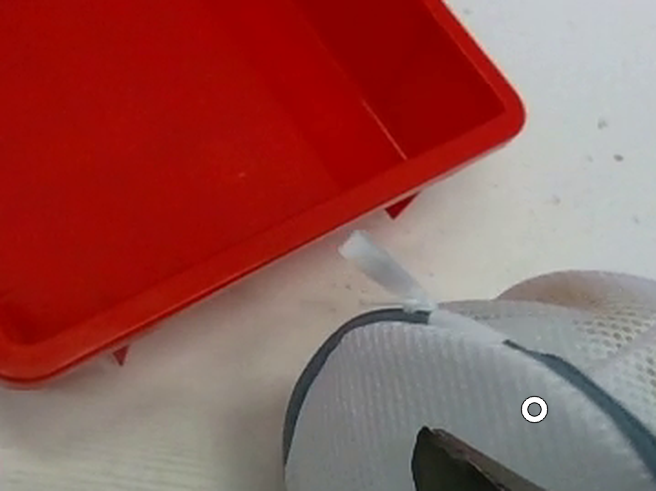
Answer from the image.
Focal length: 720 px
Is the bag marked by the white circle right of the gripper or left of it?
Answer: Right
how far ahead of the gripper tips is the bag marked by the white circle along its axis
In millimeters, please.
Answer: 28 mm
